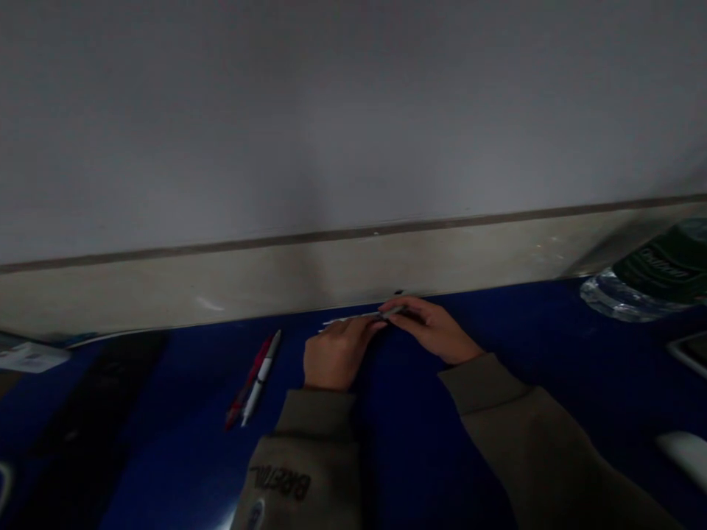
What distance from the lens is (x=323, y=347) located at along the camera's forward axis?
0.910 feet

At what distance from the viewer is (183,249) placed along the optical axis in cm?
26.9

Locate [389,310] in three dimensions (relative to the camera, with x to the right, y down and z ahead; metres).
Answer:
(0.051, 0.085, 0.337)

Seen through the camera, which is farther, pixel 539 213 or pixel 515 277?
pixel 515 277

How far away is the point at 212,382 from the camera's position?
0.355 metres

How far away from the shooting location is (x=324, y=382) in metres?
0.267

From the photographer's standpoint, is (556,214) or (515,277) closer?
(556,214)

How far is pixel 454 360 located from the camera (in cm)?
27.9

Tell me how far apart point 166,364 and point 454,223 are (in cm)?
47.8

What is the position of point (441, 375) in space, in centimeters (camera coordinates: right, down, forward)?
(10.8, 17.8, 28.5)

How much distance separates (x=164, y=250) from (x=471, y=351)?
38.1 centimetres

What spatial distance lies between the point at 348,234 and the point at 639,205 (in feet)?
1.236

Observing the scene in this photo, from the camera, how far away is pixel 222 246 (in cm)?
27.0

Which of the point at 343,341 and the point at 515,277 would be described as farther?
the point at 515,277

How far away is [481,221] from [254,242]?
264mm

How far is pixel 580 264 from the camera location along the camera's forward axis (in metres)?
0.390

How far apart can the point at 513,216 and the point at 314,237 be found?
0.239 m

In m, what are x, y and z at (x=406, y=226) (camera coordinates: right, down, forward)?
(0.061, -0.058, 0.274)

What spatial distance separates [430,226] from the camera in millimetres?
277

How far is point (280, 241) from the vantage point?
0.271 meters

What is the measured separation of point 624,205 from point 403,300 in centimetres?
32.1
